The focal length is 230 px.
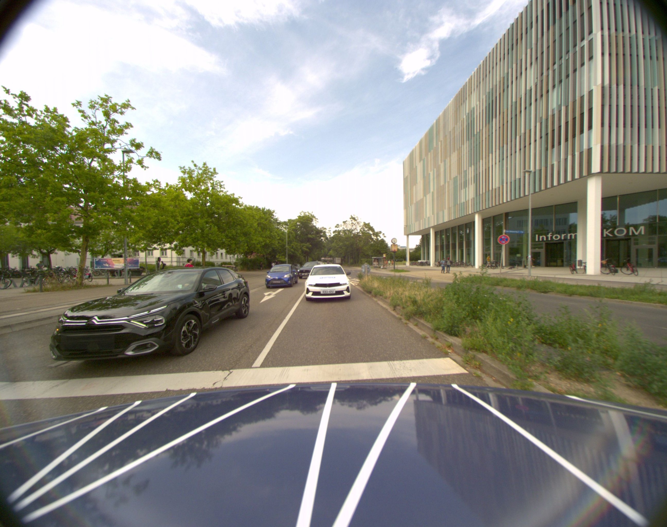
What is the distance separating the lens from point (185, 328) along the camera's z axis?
4.06 metres

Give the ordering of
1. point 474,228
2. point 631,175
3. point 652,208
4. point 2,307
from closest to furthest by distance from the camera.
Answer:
point 2,307
point 631,175
point 652,208
point 474,228

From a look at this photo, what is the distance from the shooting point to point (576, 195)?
82.5 ft

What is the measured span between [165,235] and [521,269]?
4058 cm

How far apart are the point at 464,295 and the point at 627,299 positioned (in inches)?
330

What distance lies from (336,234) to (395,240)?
131ft

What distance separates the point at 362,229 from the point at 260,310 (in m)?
65.1

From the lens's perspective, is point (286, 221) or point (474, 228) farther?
point (286, 221)

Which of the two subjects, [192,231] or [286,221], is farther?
[286,221]

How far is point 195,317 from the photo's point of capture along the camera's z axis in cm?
433

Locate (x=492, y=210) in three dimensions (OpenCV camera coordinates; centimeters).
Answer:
(2191, -763, 3246)

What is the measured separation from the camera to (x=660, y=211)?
23.3 meters

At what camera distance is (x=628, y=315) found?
702 centimetres

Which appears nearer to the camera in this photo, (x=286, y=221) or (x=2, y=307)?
(x=2, y=307)

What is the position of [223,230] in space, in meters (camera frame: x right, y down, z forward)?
(-12.03, -3.89, 25.39)

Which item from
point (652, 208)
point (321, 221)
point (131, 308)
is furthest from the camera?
point (321, 221)

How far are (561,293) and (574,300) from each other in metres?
0.87

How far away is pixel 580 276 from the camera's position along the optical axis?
1786 cm

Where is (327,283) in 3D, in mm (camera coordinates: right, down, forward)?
(-255, 656, 8817)

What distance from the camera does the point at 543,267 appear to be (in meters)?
29.5

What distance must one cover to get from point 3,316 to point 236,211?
65.0ft

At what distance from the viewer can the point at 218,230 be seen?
86.7 feet

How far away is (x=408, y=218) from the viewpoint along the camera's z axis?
59848 millimetres
